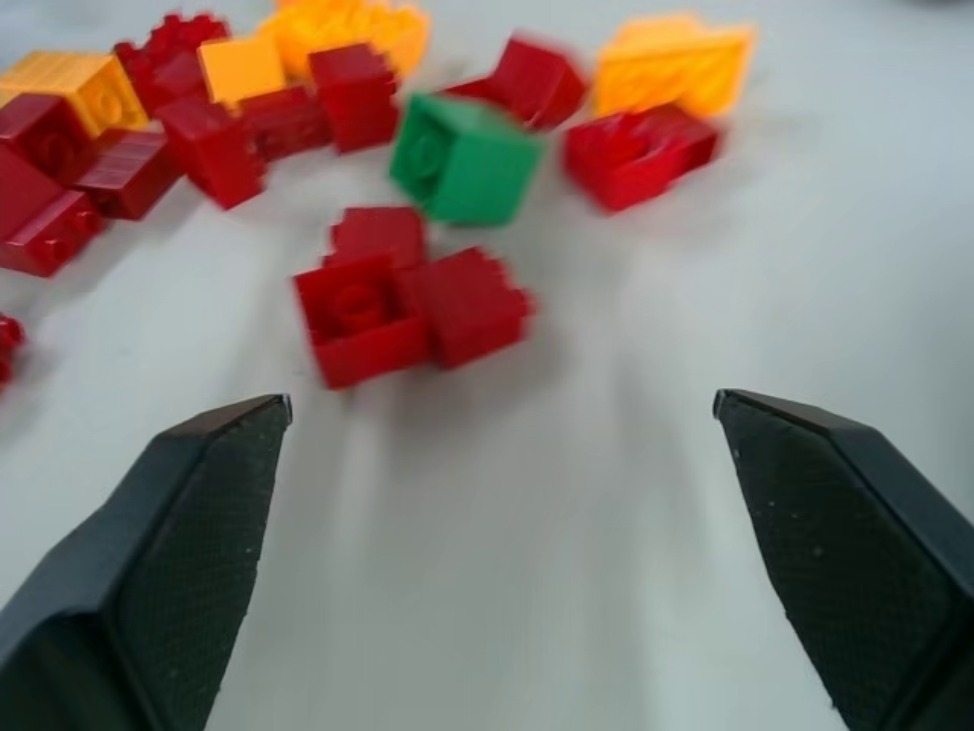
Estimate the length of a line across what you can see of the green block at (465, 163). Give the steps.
Physical span ≈ 4.8 cm
Edge pixels: (395, 142), (528, 182)
Apparent span = sqrt((528 - 395)^2 + (182 - 142)^2) = 139 px
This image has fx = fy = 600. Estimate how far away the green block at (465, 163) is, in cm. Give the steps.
Depth = focal length * physical span / apparent span = 600 * 4.8 / 139 = 20.7 cm
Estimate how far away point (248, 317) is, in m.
0.19
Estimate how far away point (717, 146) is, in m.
0.23
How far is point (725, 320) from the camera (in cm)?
18.7
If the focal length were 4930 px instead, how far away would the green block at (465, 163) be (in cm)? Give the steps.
Depth = focal length * physical span / apparent span = 4930 * 4.8 / 139 = 170.2 cm
